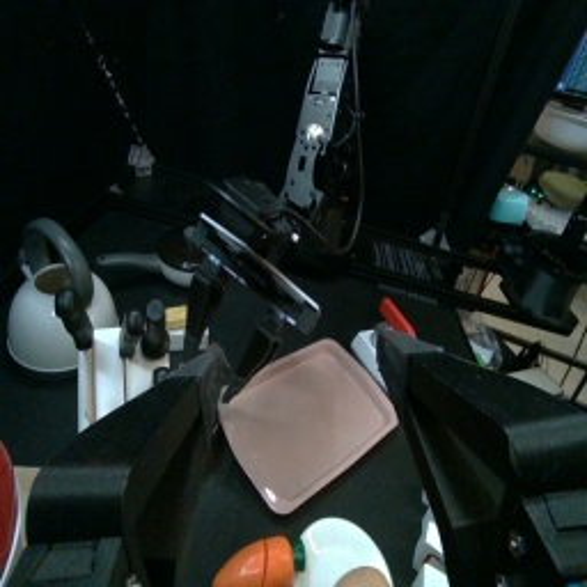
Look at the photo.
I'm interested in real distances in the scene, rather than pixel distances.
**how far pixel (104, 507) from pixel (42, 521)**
0.012 metres

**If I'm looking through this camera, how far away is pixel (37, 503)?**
0.069 metres

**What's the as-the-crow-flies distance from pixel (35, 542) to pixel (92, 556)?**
0.011 metres

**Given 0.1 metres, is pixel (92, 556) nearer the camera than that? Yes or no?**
yes

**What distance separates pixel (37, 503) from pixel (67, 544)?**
0.008 metres

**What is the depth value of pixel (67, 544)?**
0.068 metres

